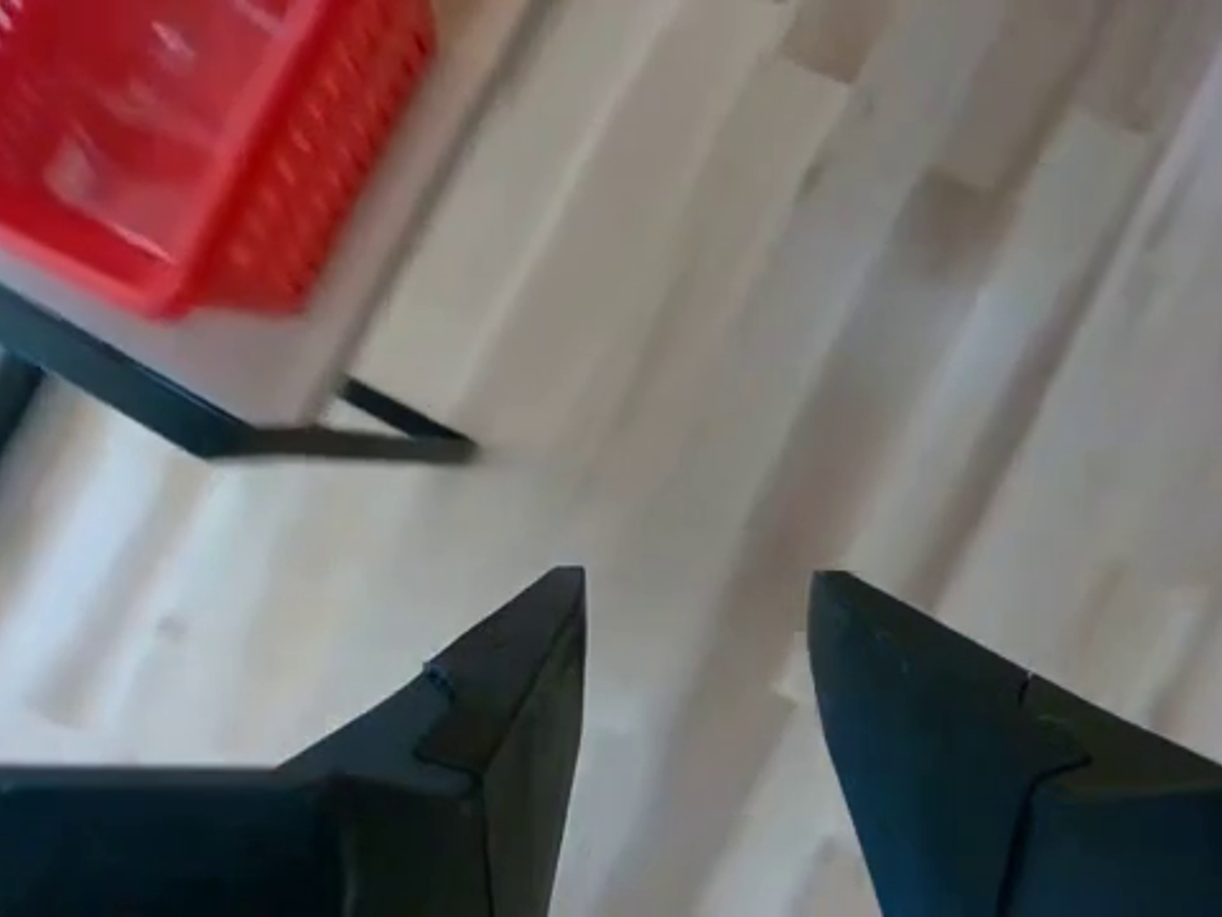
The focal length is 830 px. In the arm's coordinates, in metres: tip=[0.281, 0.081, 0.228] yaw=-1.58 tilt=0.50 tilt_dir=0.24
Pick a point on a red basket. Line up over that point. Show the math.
Red basket: pixel (141, 138)
Where the gripper would land: (739, 586)
Offset right in the image ≈ -0.164 m
Offset up in the image ≈ 0.127 m
Image right, in the arm's axes = (cos(yaw), sin(yaw)) = (cos(-1.58), sin(-1.58)) = (-0.009, -1.000)
Image up, in the arm's axes = (-sin(yaw), cos(yaw)) = (1.000, -0.009)
Move = offset right * image right + offset up * image up = -0.164 * (-0.009, -1.000) + 0.127 * (1.000, -0.009) = (0.128, 0.163) m
Goal = tip + move = (0.281, 0.081) + (0.128, 0.163) = (0.409, 0.244) m
Length of the move = sqrt(0.128^2 + 0.163^2) = 0.207 m
Lined up already (within 0.02 m)? 0.207 >= 0.02, so no
